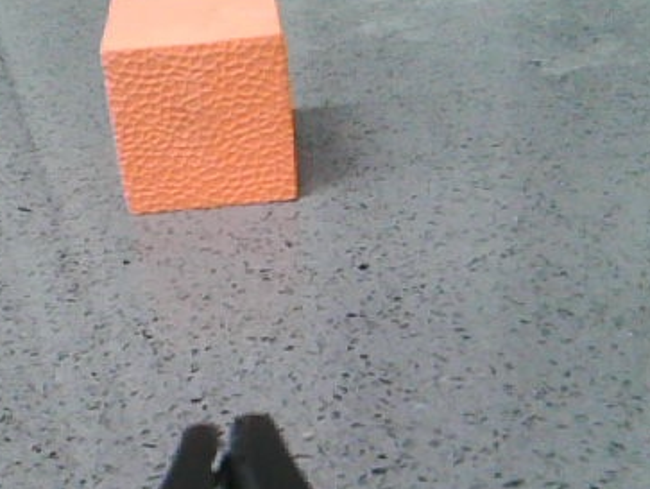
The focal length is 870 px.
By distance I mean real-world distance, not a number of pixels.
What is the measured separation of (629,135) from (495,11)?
6.22 inches

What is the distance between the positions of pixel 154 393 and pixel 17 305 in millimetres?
68

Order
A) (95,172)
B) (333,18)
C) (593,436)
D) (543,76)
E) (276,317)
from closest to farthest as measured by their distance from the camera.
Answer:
(593,436), (276,317), (95,172), (543,76), (333,18)

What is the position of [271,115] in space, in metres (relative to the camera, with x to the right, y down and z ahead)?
(-0.018, -0.042, 0.286)

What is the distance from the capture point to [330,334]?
0.251 meters

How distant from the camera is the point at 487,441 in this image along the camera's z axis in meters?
0.214

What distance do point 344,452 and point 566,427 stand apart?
0.175 feet

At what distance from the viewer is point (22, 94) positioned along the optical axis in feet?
1.413

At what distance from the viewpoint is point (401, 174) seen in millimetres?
329

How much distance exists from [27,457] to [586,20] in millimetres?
358

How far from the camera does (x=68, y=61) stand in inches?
18.35

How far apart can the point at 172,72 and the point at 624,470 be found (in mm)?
171

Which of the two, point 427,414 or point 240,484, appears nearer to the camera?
point 240,484

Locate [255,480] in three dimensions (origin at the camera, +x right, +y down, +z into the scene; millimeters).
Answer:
(-8, 26, 94)

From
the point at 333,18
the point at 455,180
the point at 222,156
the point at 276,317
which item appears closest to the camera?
the point at 276,317

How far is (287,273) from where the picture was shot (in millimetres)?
277

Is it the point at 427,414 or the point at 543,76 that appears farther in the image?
the point at 543,76

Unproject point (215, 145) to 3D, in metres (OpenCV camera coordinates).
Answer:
(-0.037, -0.033, 0.293)

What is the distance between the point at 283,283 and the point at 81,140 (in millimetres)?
151

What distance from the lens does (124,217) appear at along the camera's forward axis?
31.5 centimetres

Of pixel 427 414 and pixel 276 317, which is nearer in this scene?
pixel 427 414

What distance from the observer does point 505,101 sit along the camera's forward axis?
0.380 m

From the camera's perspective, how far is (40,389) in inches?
9.26
